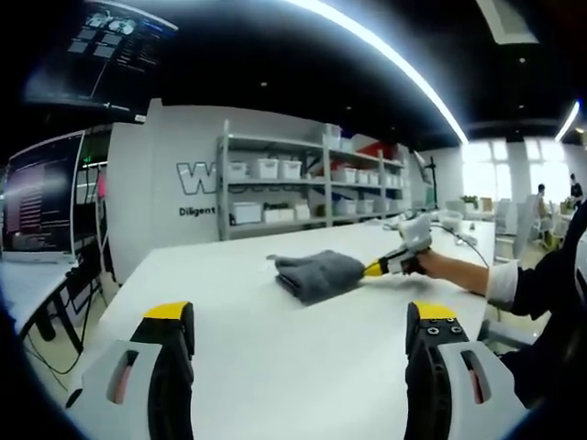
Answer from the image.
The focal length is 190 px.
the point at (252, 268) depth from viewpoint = 0.64 m.
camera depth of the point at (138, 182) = 2.07 m.
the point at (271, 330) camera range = 0.30 m.
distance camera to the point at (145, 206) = 2.15 m.
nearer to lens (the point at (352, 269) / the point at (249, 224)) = The point at (352, 269).
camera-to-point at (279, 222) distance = 2.73 m.
